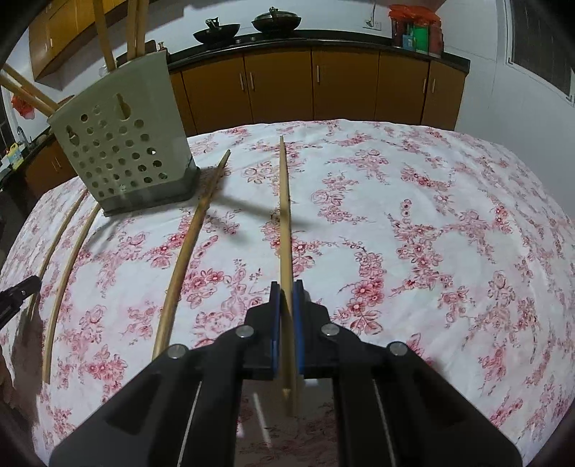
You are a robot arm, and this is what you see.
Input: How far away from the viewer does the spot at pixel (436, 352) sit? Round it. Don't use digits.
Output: Four inches
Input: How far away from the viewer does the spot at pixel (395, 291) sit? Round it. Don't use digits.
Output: Five inches
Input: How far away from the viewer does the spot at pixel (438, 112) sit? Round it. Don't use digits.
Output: Forty-five inches
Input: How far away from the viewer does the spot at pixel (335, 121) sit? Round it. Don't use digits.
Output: Twelve inches
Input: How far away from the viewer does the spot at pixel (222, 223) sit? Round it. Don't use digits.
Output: Seven inches
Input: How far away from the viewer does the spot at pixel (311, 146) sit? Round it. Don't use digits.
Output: Ten inches
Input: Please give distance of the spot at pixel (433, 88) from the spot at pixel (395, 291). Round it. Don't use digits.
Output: Sixty-five inches
